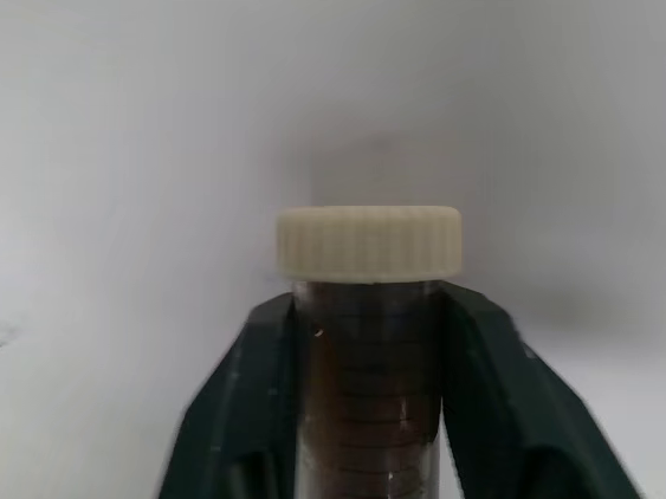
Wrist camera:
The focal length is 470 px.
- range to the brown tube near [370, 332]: 7.8 cm.
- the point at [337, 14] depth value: 9.9 cm.
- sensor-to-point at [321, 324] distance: 8.1 cm.
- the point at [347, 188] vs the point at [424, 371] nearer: The point at [424, 371].
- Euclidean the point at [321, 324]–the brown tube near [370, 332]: 0.9 cm.
